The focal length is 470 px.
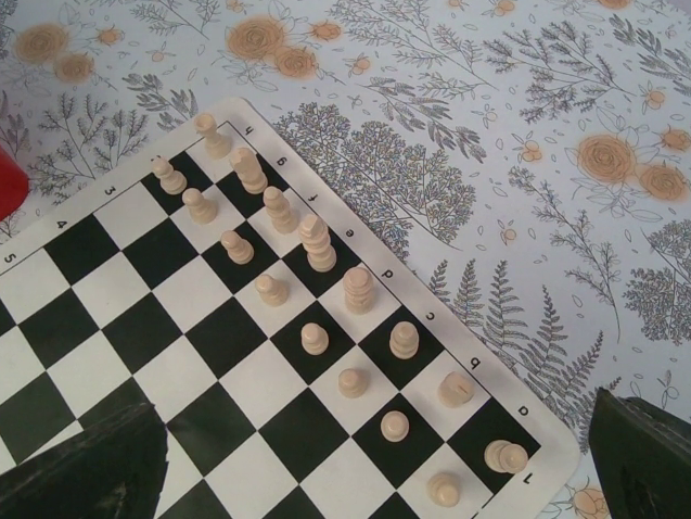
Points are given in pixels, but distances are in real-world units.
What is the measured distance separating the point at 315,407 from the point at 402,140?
189mm

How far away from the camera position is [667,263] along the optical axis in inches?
11.09

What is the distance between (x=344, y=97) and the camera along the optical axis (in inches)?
13.68

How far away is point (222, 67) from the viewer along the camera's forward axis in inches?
14.42

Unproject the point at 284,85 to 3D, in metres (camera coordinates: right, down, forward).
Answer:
(-0.045, -0.131, 0.355)

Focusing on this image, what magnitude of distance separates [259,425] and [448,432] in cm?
10.6

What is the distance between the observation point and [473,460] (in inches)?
9.81

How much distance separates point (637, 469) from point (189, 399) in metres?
0.244

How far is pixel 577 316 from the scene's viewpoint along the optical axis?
0.274 metres

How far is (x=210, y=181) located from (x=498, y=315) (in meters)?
0.211

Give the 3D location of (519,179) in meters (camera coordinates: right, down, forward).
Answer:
(0.119, -0.055, 0.311)

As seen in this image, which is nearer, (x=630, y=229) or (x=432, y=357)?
(x=432, y=357)

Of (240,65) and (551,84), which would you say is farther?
(240,65)

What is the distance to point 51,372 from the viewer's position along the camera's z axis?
28.7 centimetres

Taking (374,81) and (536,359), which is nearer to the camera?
(536,359)

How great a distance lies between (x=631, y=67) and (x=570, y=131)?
81 mm

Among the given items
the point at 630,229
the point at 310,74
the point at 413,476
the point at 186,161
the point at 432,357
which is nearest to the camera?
the point at 413,476

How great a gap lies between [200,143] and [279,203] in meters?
0.092

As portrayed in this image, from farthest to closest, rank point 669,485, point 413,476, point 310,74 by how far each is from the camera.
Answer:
point 310,74
point 413,476
point 669,485

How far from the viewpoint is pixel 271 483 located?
25.4cm

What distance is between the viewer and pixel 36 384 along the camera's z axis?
28.5 centimetres

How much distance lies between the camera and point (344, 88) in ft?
1.150

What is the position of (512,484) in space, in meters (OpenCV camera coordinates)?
(0.090, 0.121, 0.243)
